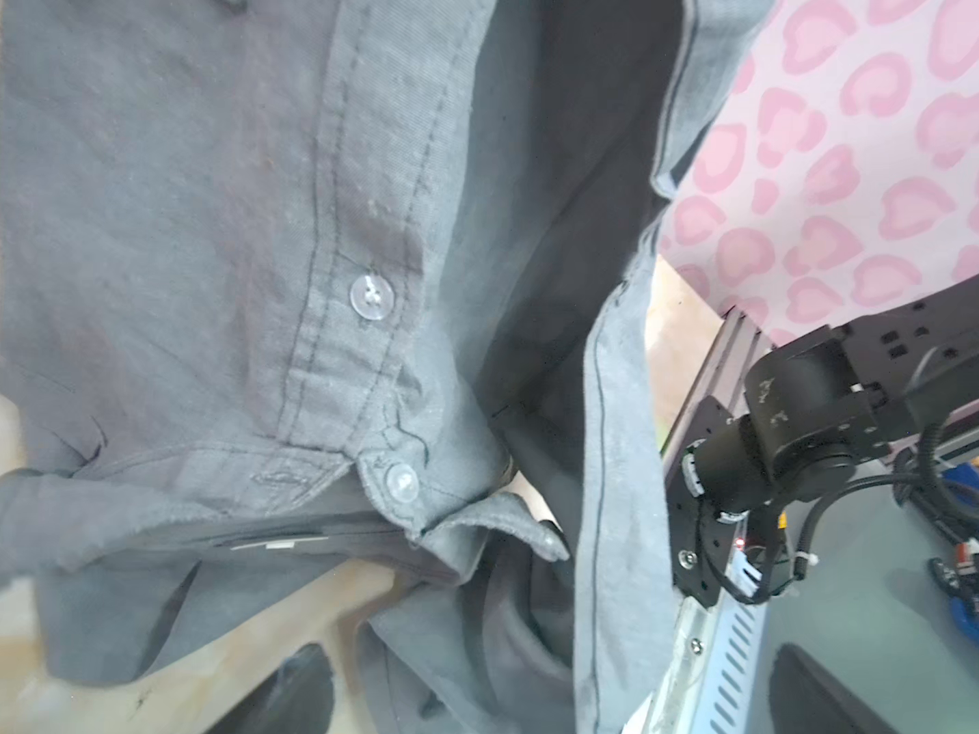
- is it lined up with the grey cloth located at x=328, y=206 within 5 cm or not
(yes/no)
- No
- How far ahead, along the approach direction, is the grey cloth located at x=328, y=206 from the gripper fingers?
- ~55 mm
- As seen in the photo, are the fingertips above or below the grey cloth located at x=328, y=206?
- Below
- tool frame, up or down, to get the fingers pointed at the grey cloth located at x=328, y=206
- Up
